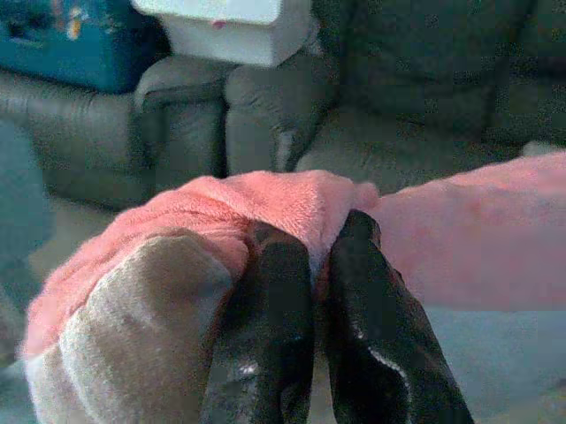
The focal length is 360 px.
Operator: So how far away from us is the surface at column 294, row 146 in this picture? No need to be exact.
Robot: Around 86 centimeters.
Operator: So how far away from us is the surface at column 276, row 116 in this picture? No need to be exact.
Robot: Around 83 centimeters.
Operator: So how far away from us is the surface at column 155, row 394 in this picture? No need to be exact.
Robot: Around 6 centimeters.
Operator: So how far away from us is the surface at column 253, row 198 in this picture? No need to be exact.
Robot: Around 10 centimeters.
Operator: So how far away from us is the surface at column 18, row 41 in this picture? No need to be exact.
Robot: Around 94 centimeters.
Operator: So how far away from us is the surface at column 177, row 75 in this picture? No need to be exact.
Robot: Around 87 centimeters.
